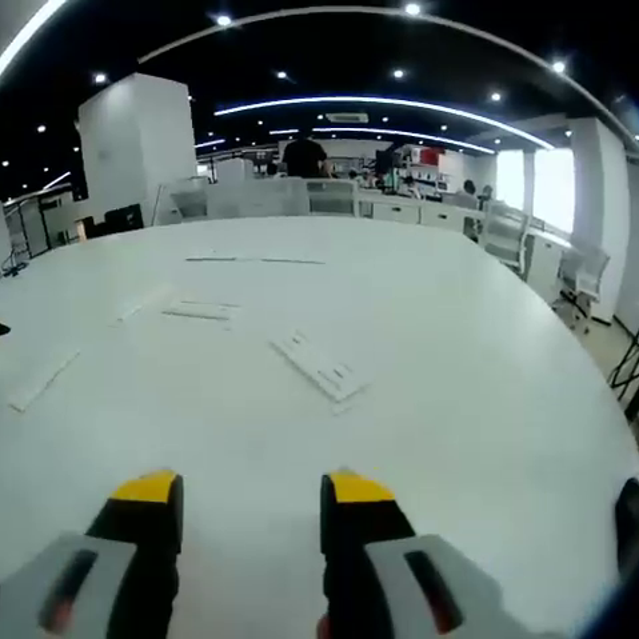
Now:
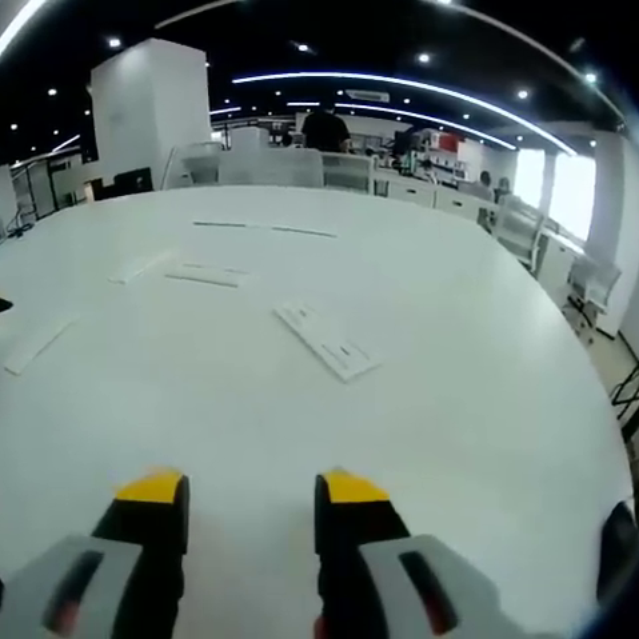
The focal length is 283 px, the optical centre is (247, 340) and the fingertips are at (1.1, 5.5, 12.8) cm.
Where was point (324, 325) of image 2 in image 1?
[318, 350]
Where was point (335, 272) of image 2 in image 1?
[325, 299]
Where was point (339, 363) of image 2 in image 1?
[333, 386]
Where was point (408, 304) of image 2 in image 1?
[397, 323]
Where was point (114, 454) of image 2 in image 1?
[116, 479]
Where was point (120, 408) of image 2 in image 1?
[122, 439]
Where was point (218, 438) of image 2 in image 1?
[216, 461]
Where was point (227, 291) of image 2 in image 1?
[222, 325]
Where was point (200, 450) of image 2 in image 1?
[200, 473]
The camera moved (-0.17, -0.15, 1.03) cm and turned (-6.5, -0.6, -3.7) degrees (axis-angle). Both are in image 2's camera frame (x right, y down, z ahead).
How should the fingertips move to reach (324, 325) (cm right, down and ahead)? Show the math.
Same point in image 1: (318, 350)
Lens distortion: small
Without the rotation = (318, 350) rotated by (6.5, 0.6, 3.7) degrees = (322, 323)
Disparity in x = 322 - 324 = -2 px, too small to triangulate
Estimated depth: about 24.5 cm
Right of the camera: about 6.9 cm
Down from the camera: about -1.3 cm
From the fingertips = (right, down, depth) - fingertips = (6.9, -1.3, 24.5) - (1.1, 5.5, 12.8) = (5.8, -6.8, 11.7) cm
Between the fingers? no
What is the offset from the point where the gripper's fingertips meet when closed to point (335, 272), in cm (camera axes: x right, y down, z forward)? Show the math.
Same point in image 1: (325, 299)
Lens distortion: small
Without the rotation = (325, 299) rotated by (6.5, 0.6, 3.7) degrees = (334, 271)
Disparity in x = 334 - 335 = -1 px, too small to triangulate
Estimated depth: about 33.2 cm
Right of the camera: about 10.9 cm
Down from the camera: about -8.4 cm
From the fingertips = (right, down, depth) - fingertips = (10.9, -8.4, 33.2) - (1.1, 5.5, 12.8) = (9.8, -13.9, 20.4) cm
Between the fingers? no
